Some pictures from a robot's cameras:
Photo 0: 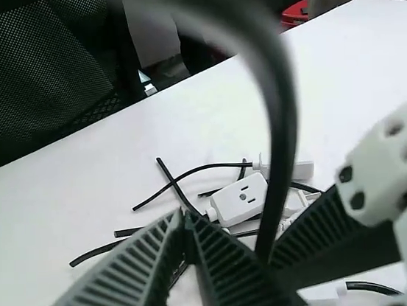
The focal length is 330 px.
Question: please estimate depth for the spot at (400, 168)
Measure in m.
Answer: About 0.083 m.

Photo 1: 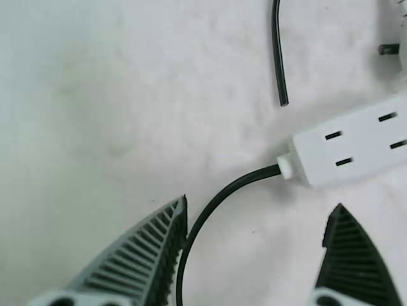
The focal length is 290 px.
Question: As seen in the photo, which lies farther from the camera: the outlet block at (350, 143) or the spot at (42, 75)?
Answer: The spot at (42, 75).

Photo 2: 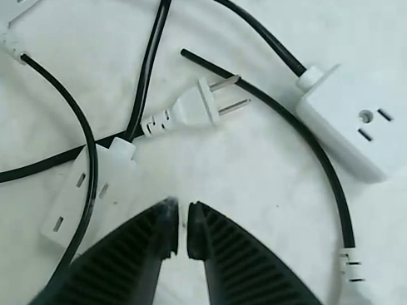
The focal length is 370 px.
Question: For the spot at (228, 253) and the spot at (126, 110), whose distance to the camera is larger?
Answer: The spot at (126, 110).

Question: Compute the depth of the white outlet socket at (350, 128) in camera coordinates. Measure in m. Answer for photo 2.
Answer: About 0.155 m.

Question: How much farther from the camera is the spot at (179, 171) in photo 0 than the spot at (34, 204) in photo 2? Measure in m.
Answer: 0.175 m.

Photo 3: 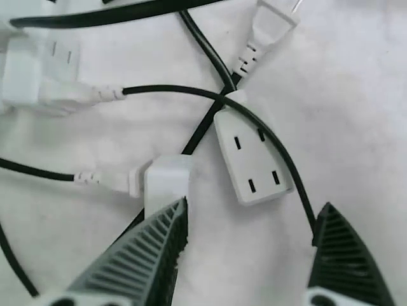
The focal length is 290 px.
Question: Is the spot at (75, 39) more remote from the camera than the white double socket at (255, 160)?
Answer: Yes.

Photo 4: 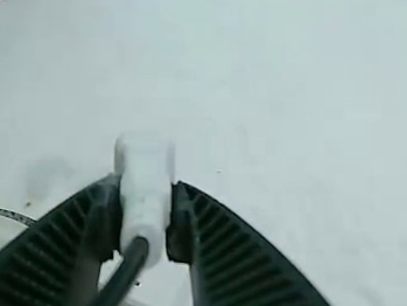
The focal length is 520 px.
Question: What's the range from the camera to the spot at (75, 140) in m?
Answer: About 0.308 m.

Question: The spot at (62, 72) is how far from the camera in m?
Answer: About 0.343 m.

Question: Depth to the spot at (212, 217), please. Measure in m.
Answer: About 0.115 m.

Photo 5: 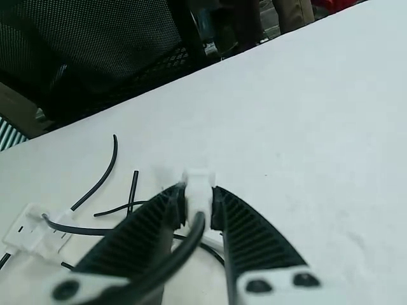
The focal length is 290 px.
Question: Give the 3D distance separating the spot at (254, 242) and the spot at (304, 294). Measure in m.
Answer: About 0.027 m.

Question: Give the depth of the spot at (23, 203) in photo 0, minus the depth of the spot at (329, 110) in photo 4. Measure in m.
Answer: 0.087 m.

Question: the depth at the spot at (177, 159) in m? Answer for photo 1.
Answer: About 0.157 m.

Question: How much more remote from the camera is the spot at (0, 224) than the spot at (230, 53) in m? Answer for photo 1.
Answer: About 0.026 m.

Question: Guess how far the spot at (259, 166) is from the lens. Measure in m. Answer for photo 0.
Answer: About 0.320 m.

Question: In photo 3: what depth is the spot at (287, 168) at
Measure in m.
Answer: About 0.137 m.

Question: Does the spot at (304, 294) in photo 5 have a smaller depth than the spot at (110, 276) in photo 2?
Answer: Yes.

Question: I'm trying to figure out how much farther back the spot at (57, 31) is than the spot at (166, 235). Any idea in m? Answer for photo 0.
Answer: About 0.486 m.

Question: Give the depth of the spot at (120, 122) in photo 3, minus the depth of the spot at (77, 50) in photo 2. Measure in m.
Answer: -0.034 m.

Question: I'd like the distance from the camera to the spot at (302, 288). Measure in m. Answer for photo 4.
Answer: About 0.094 m.

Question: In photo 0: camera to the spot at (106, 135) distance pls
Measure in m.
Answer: About 0.455 m.

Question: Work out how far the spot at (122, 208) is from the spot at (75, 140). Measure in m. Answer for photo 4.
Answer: About 0.192 m.

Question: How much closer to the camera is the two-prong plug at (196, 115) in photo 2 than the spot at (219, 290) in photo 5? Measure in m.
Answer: 0.054 m.

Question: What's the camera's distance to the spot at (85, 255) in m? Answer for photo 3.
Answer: About 0.172 m.

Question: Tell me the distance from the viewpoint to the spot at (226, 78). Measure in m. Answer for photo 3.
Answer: About 0.152 m.

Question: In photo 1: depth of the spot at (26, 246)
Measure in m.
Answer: About 0.175 m.

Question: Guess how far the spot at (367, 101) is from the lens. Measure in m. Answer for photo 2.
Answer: About 0.157 m.

